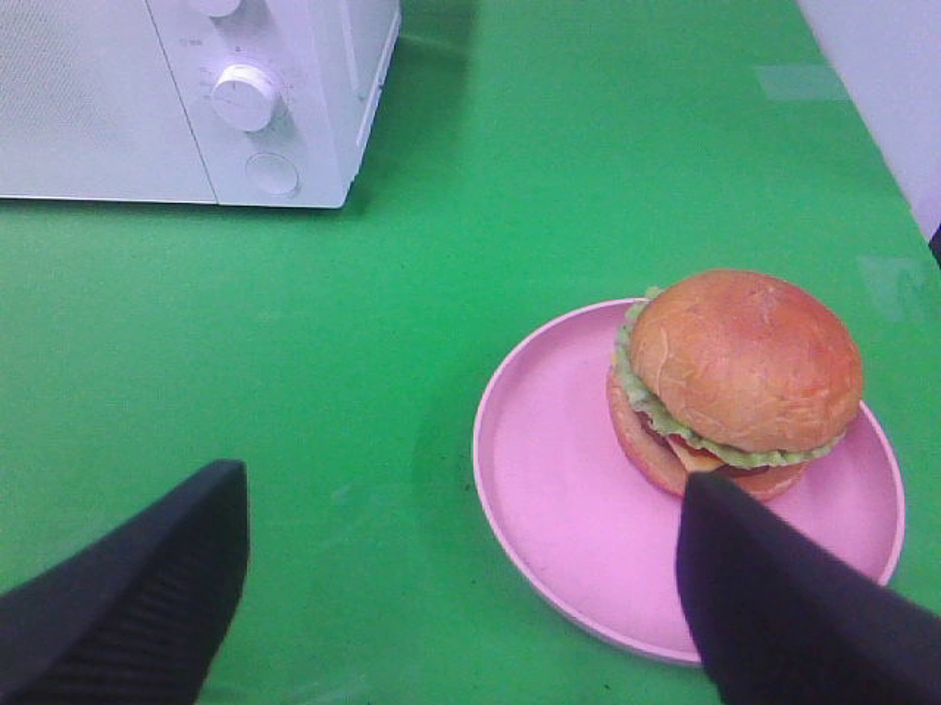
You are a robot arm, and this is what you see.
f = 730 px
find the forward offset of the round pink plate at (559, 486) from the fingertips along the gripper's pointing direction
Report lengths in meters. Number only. 0.233
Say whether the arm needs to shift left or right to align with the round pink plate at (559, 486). right
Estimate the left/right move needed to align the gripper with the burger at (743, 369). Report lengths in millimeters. right by 123
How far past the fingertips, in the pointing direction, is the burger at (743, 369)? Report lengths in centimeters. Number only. 19.0
